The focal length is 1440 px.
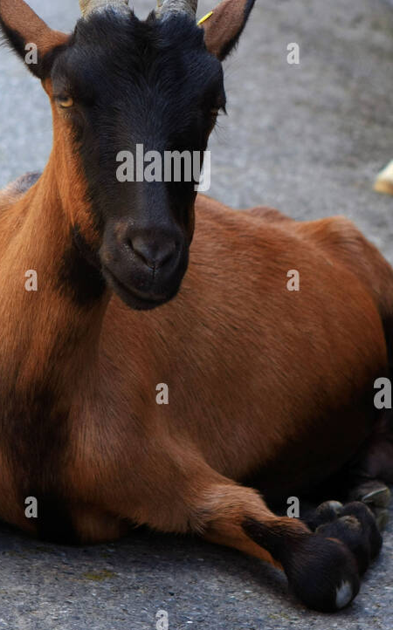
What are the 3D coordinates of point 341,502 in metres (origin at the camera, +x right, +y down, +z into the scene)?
(0.45, 0.58, 4.57)

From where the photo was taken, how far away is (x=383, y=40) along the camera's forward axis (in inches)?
411

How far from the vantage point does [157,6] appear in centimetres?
344

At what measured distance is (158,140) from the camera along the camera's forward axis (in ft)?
10.5

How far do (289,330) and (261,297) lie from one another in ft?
0.43

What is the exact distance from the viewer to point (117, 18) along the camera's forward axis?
3291mm

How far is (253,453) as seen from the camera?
420cm

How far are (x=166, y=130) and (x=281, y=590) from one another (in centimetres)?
135

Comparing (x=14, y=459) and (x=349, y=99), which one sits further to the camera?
(x=349, y=99)

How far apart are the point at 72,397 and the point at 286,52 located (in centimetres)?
637

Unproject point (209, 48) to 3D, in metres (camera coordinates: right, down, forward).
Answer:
(0.03, -0.67, 3.61)

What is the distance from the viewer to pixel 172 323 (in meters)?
4.06

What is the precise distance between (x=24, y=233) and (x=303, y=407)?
1.13 meters

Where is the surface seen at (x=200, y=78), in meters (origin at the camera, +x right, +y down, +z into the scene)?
(0.01, -0.54, 3.28)

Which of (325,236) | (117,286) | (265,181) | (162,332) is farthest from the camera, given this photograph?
(265,181)

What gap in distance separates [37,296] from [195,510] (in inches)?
28.5

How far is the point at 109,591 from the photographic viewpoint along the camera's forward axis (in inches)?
145

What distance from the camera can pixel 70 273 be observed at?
351cm

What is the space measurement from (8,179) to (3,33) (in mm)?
3483

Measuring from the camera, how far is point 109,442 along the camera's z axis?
12.0 feet

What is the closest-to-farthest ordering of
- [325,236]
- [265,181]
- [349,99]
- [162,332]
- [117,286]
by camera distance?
1. [117,286]
2. [162,332]
3. [325,236]
4. [265,181]
5. [349,99]

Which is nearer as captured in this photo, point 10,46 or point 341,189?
point 10,46

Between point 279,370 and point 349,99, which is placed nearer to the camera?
point 279,370
